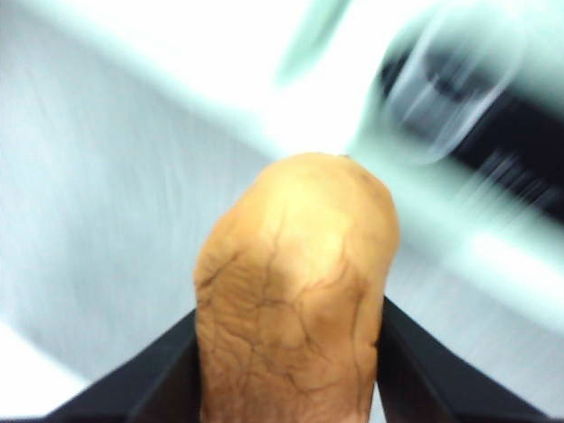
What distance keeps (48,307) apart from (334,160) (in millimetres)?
260

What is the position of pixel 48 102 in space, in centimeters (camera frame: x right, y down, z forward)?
(-14.3, -6.7, 25.3)

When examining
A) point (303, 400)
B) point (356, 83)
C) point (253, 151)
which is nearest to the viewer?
point (303, 400)

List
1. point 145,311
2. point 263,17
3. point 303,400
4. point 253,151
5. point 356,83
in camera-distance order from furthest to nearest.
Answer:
point 145,311 > point 253,151 > point 263,17 > point 356,83 > point 303,400

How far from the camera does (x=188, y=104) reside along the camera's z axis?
0.770ft

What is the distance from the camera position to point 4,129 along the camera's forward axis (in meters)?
0.262

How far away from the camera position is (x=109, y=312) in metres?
0.267

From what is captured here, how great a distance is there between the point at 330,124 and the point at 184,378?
11.7 centimetres

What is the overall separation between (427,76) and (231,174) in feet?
0.412

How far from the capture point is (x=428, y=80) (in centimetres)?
14.4

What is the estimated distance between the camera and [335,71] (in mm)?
163

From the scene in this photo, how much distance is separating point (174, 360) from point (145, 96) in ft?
0.628

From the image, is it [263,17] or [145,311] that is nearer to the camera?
[263,17]

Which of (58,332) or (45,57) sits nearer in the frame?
(45,57)

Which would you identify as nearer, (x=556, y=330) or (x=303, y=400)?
(x=303, y=400)

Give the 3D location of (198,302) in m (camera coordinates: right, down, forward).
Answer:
(-0.019, 0.020, 0.092)

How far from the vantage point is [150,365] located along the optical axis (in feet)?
0.274

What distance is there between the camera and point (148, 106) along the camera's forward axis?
24.0 cm

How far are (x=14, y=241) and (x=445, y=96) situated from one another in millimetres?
276

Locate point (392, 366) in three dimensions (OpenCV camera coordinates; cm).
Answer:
(2.5, 3.4, 8.9)

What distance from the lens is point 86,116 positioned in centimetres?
24.9

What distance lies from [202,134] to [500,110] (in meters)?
0.154

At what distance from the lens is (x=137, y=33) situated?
23.2 cm
